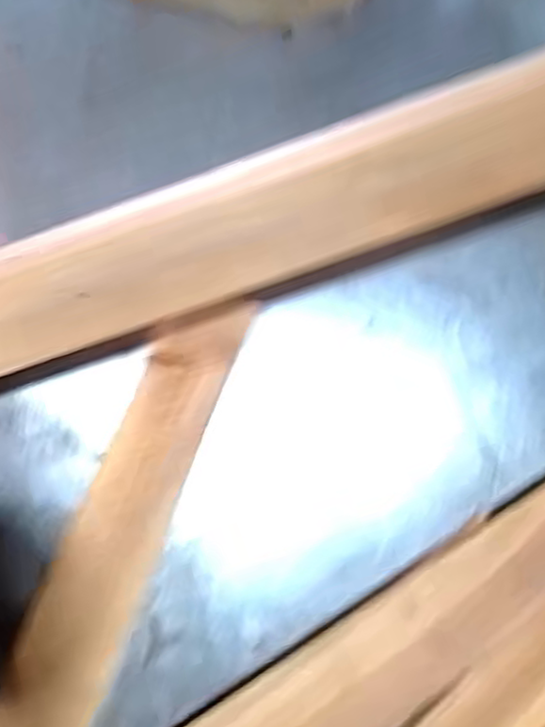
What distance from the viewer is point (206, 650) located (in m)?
0.449

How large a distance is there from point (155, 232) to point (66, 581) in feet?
0.717

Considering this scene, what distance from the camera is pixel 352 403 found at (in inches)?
19.85

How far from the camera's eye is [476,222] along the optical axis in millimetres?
525

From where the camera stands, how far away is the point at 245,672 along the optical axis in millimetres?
447

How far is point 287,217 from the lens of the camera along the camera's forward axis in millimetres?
375

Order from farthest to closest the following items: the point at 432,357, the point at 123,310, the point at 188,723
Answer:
the point at 432,357
the point at 188,723
the point at 123,310

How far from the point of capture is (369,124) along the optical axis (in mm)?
381

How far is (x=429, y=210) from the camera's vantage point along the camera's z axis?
0.405 m

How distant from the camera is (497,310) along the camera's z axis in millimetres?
526

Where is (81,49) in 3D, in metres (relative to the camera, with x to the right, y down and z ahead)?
(-0.144, -0.232, 0.504)

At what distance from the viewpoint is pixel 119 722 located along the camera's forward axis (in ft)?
1.416

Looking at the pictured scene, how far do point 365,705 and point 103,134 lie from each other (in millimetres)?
418

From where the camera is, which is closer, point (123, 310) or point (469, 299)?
point (123, 310)

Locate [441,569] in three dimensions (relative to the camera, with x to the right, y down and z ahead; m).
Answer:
(0.098, 0.127, 0.464)

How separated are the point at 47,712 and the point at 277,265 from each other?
11.27 inches

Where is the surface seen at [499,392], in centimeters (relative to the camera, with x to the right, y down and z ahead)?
(14.6, 2.0, 51.9)

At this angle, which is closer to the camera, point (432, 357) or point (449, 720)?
point (449, 720)

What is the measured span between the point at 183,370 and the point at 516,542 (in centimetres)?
22.7

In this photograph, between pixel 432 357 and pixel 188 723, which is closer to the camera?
pixel 188 723

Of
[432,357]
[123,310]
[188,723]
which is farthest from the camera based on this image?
[432,357]

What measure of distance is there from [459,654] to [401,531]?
7.9cm

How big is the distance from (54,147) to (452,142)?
27.9 cm
